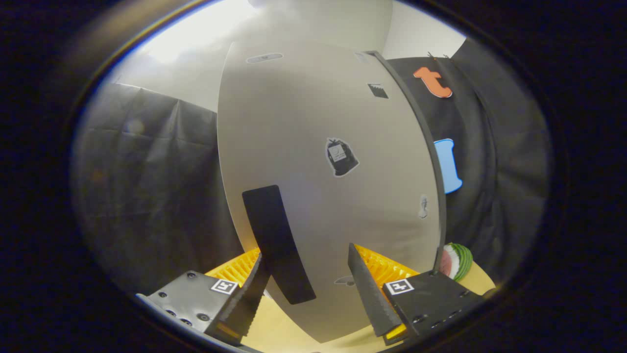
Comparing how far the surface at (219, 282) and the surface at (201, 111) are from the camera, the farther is the surface at (201, 111).
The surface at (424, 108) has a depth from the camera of 59.7 cm.
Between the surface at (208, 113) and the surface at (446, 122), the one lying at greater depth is the surface at (208, 113).
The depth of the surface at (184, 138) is 57.1 cm.
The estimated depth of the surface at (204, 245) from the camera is 59.4 cm.
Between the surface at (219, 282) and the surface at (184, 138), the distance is 86.4 cm.
